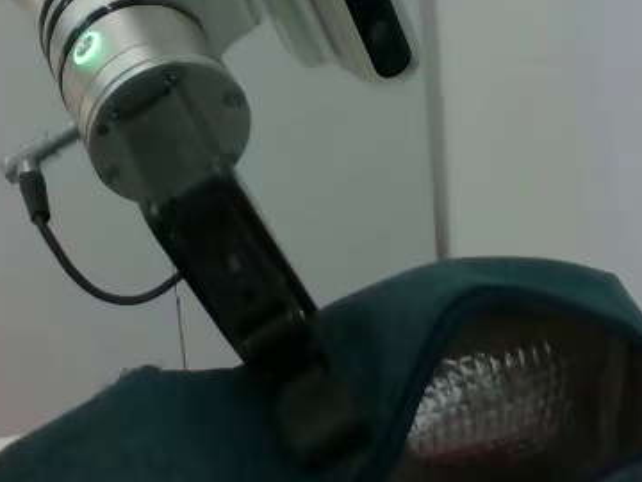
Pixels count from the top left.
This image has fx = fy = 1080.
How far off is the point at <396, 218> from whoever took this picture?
About 153.6 cm from the camera.
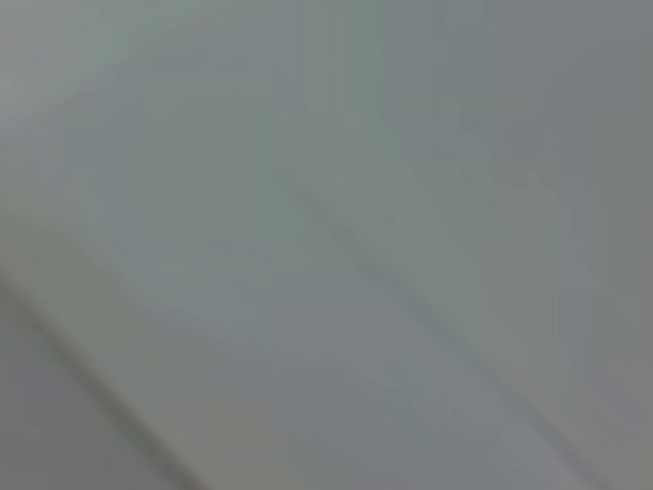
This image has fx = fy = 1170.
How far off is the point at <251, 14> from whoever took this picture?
About 63.2 cm from the camera.
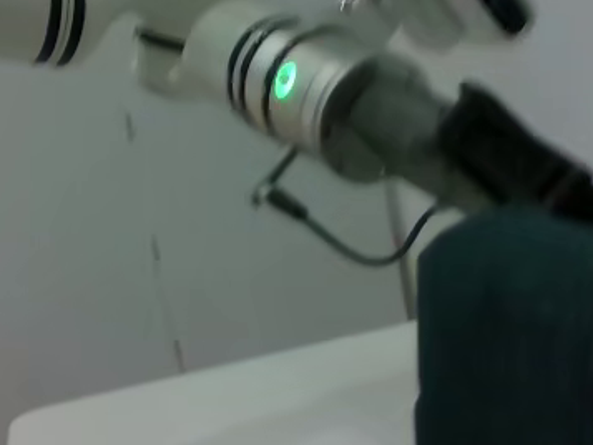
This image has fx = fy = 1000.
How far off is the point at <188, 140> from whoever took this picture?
About 155.7 cm from the camera.
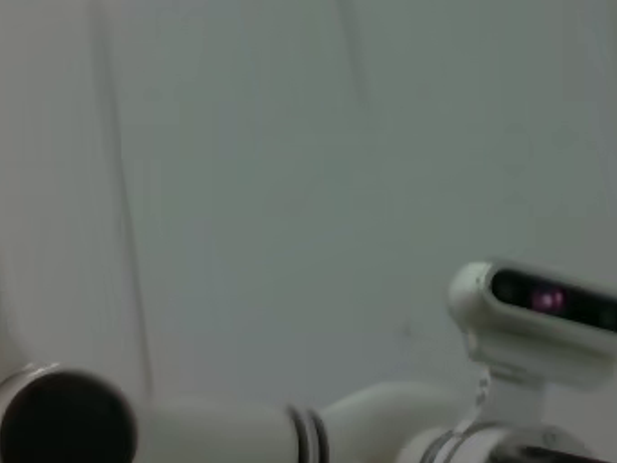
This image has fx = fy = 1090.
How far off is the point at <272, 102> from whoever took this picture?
About 164.2 cm from the camera.
